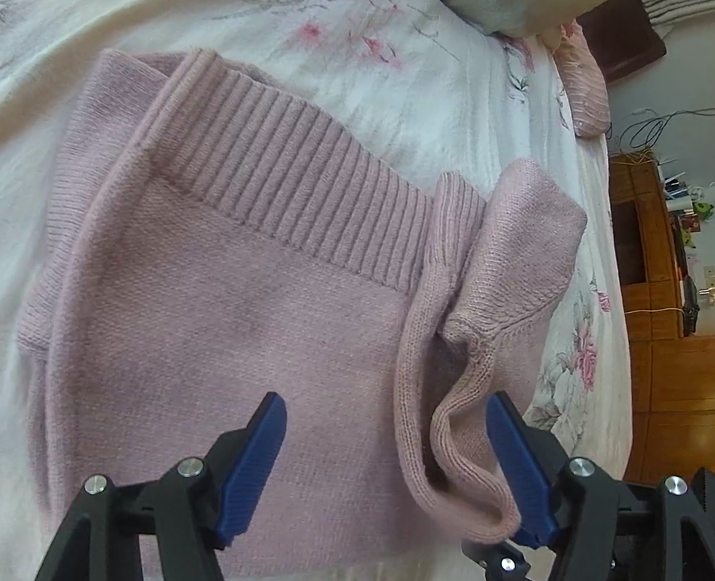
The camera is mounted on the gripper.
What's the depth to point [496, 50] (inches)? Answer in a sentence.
Measured from the camera, point [496, 50] is 16.9 inches away.
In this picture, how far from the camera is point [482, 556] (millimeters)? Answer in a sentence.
Point [482, 556] has a depth from the camera of 133 millimeters.
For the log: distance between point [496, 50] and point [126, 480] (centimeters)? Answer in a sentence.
Measured point to point, point [496, 50] and point [126, 480] are 64.3 centimeters apart.
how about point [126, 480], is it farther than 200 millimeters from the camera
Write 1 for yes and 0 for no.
0
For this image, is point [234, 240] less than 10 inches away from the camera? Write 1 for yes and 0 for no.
1
